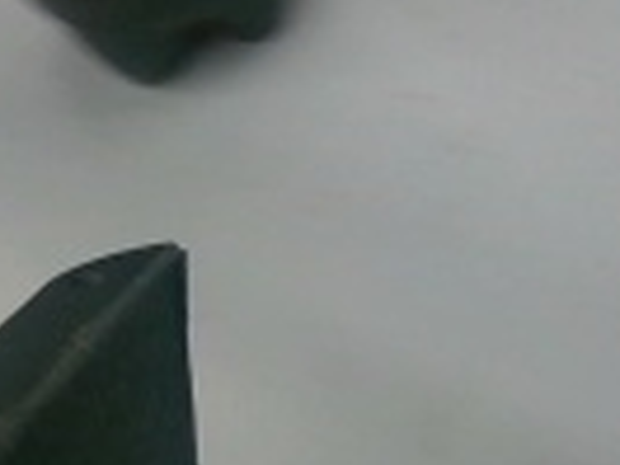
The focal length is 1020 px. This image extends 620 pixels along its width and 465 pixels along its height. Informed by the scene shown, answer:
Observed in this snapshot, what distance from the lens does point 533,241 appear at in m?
0.180

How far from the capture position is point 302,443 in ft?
0.556

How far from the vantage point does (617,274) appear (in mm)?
172

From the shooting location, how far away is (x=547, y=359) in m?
0.166

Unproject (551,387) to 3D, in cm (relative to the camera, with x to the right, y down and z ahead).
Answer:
(4.0, 2.5, 16.3)

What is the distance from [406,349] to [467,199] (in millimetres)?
33

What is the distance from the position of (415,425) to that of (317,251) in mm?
41

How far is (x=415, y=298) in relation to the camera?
7.10 inches

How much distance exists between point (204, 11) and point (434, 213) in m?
0.069

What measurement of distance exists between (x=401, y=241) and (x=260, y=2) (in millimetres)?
70

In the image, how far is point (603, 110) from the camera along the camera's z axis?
195mm

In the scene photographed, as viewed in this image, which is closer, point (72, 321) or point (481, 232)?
point (72, 321)

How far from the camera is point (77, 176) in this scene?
219 mm

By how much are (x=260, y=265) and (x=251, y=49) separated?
0.059m

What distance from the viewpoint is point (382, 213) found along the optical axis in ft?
0.634

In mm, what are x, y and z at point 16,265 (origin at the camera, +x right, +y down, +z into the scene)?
(-55, 6, 209)

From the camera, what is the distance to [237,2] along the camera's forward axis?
8.76 inches

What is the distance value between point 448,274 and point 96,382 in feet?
0.355

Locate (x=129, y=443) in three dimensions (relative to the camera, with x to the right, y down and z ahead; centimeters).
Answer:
(-1.4, 1.7, 8.7)
